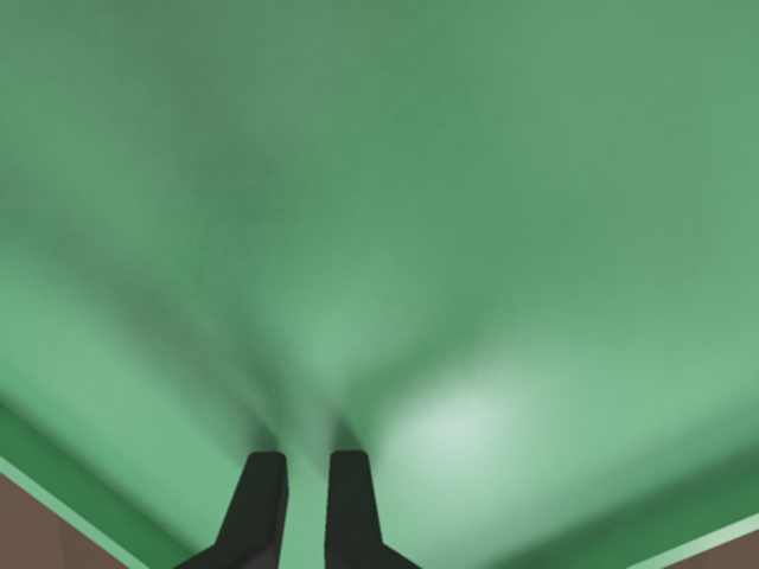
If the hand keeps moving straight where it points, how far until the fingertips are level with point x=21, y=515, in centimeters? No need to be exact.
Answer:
1 centimeter
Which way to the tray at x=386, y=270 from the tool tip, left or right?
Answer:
right
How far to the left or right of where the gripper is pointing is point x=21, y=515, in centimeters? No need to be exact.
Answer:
left 6 centimeters
